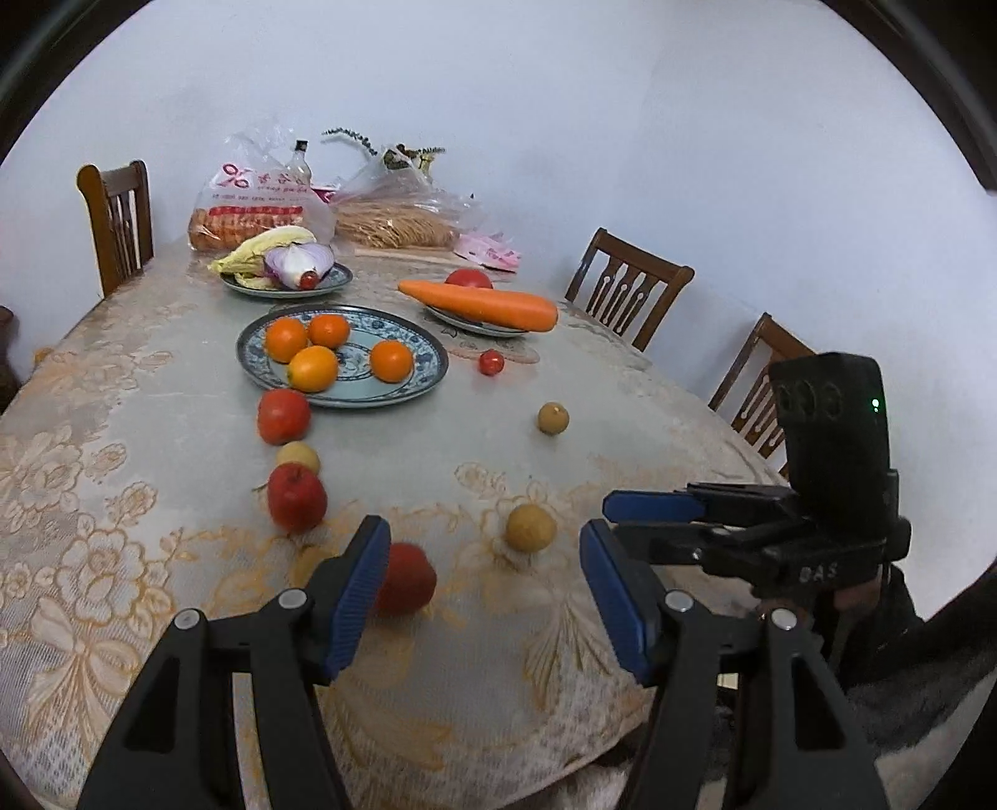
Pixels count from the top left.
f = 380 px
Exceeds 50 mm in width: the small brown round fruit at column 531, row 529? Nope
What's the depth of the blue-patterned plate at column 354, row 389 in this frame? Answer in mm. 269 mm
Can you tell how far the small brown round fruit at column 531, row 529 is from the camera? Answer in mm. 185 mm
I'd like to know the distance between the small brown round fruit at column 531, row 529 and the red fruit at column 296, row 493. Answer in mm. 113 mm
